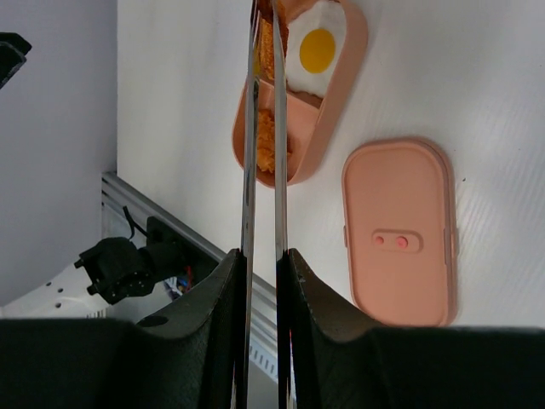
Query: Depth to the surface at (268,140), please.
Result: 0.358 m.
Query: Between the surface at (70,141) and the surface at (268,305), which is nearer the lens?
Result: The surface at (268,305).
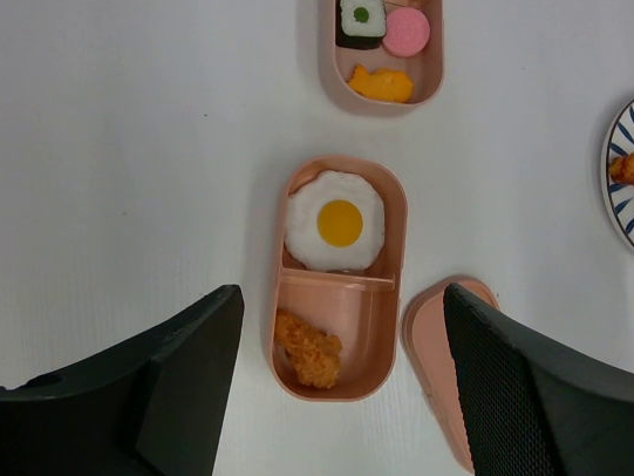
Query: Depth to the surface at (515,176), please.
Result: 0.449 m.
Query: Between the surface at (455,301) and the surface at (373,82), which is nearer the lens?
Result: The surface at (455,301).
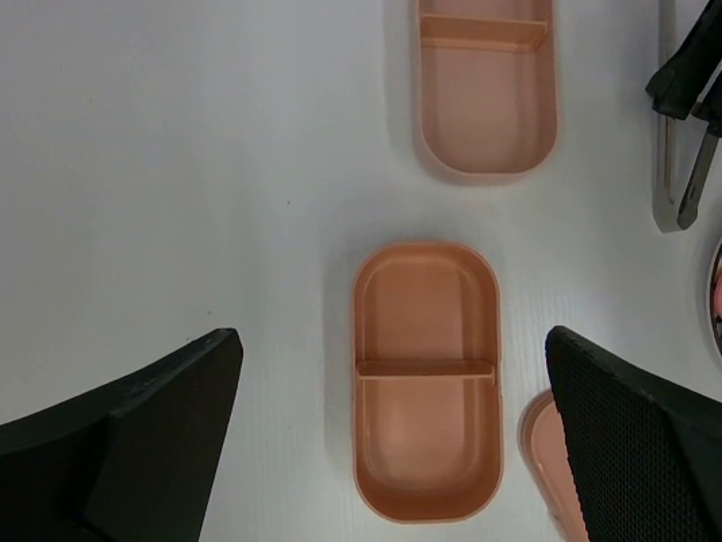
Query: Depth to the surface at (363,226), please.
Result: 0.403 m.
Query: Between the surface at (675,445) and the surface at (47,258), which is nearer the lens?
Result: The surface at (675,445).
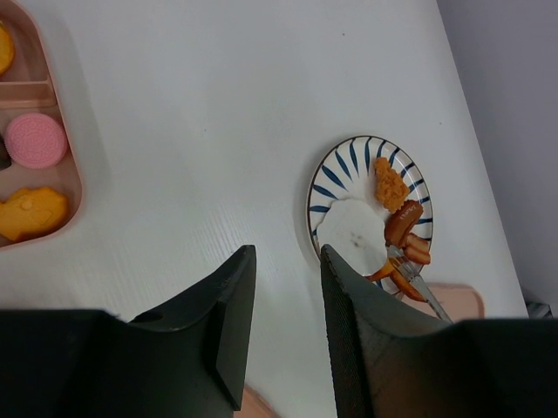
Query: Depth to the surface at (276,382), please.
Result: 0.360 m.
Query: Between the surface at (382,81) and the surface at (27,71), which is nearer the lens?
Result: The surface at (27,71).
